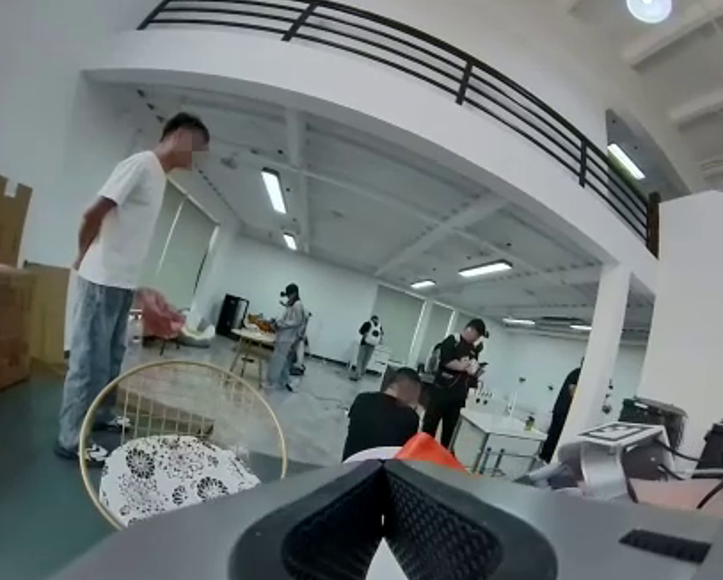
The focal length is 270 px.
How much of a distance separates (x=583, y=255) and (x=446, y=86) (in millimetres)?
2520

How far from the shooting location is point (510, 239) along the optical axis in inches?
125.96

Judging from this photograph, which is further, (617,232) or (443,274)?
(443,274)

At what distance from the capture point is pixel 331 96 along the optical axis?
166.2cm

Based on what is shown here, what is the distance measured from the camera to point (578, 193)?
6.492 ft

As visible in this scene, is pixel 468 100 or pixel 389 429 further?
pixel 468 100

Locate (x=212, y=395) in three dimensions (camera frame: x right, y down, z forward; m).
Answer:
(-1.697, 1.138, 2.674)

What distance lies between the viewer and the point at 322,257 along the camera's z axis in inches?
226.92

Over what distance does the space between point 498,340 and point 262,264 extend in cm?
518.7

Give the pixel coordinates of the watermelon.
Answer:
(429, 451)

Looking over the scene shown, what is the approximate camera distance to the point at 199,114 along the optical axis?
2.44 m

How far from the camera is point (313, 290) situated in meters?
5.64

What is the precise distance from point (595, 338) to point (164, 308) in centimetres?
563.0

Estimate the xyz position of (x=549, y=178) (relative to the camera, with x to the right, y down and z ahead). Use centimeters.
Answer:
(154.7, -98.5, 192.2)

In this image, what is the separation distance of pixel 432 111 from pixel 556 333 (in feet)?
17.29

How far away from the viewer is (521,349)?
4.98m

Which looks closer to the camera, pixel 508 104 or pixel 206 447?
pixel 206 447

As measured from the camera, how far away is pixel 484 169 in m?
1.83
